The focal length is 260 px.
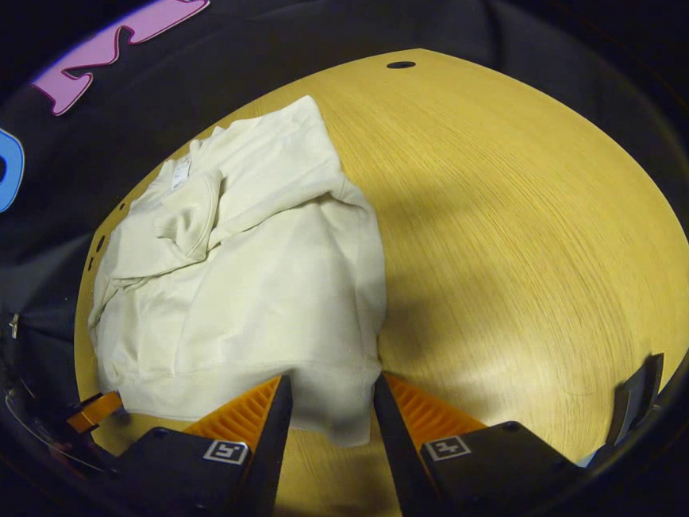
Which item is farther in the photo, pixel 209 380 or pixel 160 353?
pixel 160 353

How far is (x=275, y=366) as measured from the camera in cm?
14.4

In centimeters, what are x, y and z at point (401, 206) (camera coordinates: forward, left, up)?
(19.0, -4.4, 4.5)

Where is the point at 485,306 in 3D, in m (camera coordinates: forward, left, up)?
(0.138, -0.088, -0.032)

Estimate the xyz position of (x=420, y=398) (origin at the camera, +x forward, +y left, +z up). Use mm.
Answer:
(105, -40, -77)

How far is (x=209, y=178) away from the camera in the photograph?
24.7cm

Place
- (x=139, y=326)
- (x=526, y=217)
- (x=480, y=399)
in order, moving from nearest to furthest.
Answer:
(x=480, y=399)
(x=526, y=217)
(x=139, y=326)

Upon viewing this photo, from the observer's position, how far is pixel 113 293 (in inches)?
11.22

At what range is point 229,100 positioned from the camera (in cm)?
41.0

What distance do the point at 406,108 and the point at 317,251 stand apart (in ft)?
0.770

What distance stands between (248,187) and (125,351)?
268mm

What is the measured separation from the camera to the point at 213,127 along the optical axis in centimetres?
44.4

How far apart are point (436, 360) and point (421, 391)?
2.8cm

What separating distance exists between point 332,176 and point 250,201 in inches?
3.57

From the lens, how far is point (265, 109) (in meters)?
0.386

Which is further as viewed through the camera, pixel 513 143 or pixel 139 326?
pixel 139 326

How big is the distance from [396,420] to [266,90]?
25.04 inches

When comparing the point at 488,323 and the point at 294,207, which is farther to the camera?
the point at 294,207

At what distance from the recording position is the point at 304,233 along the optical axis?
0.626 feet

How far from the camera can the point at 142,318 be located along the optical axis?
0.221 meters

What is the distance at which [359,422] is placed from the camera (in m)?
0.123

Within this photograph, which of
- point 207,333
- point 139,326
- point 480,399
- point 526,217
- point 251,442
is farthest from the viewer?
point 139,326

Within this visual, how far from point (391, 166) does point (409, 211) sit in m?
0.060
